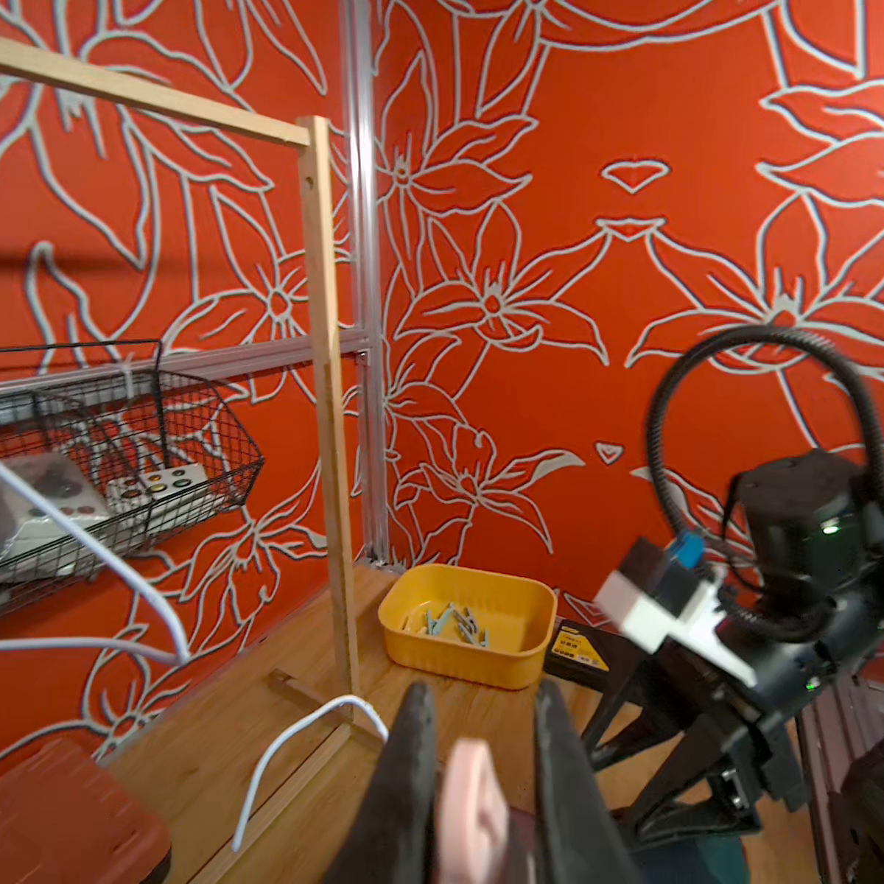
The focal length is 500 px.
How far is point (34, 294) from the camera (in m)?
0.458
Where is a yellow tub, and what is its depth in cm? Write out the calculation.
Position in the image: (508, 602)
Opposite edges: (380, 604), (548, 640)
Size in pixels = √((548 - 380)² + (640 - 604)²) = 172 px
Actual size ≈ 25.2 cm
Depth = focal length · actual size / size in pixels = 500 · 25.2 / 172 = 73.3 cm
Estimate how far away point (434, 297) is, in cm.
84.0
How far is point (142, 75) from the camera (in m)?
0.517
